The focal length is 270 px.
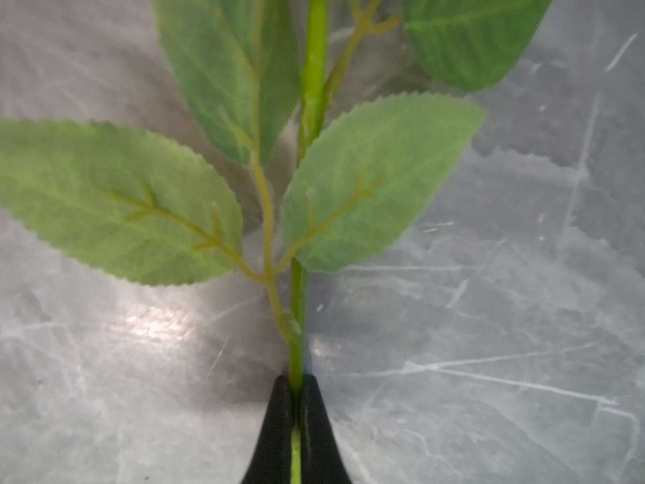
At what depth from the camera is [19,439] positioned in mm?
84

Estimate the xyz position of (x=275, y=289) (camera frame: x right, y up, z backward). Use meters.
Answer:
(-0.016, -0.014, -0.087)

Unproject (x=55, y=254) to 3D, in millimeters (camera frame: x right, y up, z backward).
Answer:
(-79, -3, -72)

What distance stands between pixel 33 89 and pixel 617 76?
6.61 inches

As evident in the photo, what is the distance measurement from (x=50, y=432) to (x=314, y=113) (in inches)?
5.16

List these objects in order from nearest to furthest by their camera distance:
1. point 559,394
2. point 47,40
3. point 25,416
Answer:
point 47,40, point 25,416, point 559,394

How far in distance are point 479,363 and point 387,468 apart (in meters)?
0.06

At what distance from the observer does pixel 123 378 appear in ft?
0.28

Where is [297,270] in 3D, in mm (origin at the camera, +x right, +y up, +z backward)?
(-9, -8, -86)

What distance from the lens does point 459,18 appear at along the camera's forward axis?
7.2 cm

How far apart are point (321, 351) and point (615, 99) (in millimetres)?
121

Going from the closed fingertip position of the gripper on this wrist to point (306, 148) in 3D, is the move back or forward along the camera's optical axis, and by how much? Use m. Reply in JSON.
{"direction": "back", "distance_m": 0.019}

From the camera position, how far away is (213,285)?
83 millimetres

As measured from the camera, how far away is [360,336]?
0.10 m

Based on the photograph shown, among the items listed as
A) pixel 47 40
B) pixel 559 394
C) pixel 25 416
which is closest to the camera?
pixel 47 40

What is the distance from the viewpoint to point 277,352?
94 millimetres

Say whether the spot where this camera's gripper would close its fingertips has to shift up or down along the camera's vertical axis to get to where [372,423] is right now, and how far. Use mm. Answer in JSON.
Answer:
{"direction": "down", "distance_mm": 18}

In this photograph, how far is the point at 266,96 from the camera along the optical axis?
68 mm

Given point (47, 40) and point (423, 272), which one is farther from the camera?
point (423, 272)

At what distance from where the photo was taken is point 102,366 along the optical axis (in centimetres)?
8.3

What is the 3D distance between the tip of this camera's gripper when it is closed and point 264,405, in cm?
1.3

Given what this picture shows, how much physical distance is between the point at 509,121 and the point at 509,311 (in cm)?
6.2

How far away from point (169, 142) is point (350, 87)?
0.05 m

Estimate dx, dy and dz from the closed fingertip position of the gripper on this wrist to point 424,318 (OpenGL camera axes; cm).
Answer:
(4.6, 2.3, -0.6)

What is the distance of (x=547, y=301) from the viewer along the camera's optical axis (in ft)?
0.36

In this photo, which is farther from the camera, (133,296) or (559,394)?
(559,394)

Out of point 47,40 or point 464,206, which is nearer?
point 47,40
